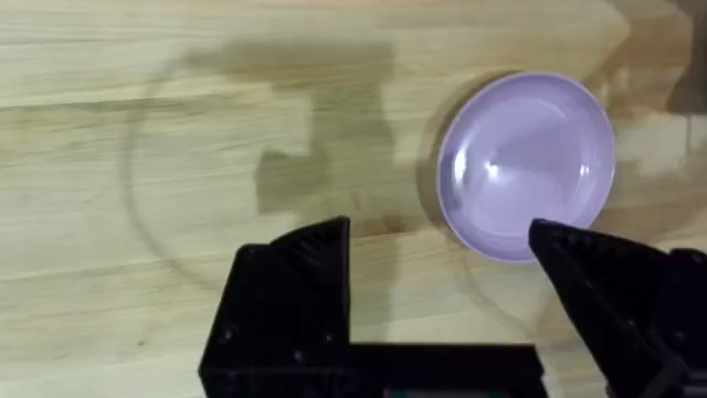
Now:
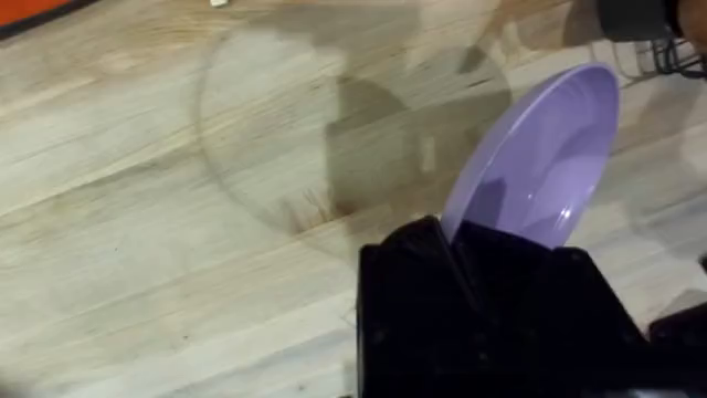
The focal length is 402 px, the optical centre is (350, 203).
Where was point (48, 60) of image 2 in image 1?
out of view
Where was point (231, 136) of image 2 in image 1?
[290, 99]
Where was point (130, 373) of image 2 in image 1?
[48, 375]
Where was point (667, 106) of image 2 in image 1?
out of view
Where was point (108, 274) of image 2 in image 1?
[65, 232]
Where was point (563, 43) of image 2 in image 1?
[666, 107]
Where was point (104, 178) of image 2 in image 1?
[106, 103]
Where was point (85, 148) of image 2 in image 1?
[93, 57]
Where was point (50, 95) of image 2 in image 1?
out of view
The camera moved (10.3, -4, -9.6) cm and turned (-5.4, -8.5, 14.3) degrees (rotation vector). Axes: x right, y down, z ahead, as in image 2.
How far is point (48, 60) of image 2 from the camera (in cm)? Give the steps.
In image 1: out of view, so can't triangulate
Depth by eye ≈ 40.6 cm
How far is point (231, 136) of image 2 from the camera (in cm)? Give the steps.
In image 1: (290, 99)
Lens distortion: small
Corrected for the turn = (290, 99) rotated by (5.4, 8.5, -14.3) degrees = (320, 71)
Shift in x = 320 - 231 = 89 px
Pixels from centre = 320 - 350 = -30 px
Depth = (focal length · move right - pixels from centre · move ahead) / shift = (402 · 10.3 - (-30) · (-9.6)) / 89 = (4140.6 - 288) / 89 = 3852.6 / 89 = 43.3 cm
